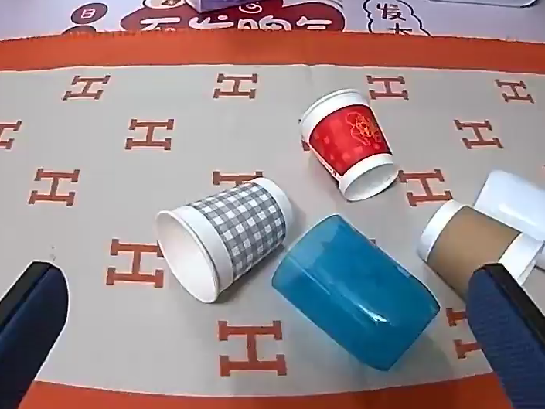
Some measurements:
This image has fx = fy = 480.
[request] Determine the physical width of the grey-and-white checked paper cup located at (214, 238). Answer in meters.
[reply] About 0.060 meters
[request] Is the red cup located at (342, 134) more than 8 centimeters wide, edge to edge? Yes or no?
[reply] No
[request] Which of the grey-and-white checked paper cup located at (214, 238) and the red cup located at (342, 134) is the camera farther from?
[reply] The red cup
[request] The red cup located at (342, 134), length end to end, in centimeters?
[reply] About 9.5 centimeters
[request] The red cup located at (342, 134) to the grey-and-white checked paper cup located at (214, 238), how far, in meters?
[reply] About 0.147 meters
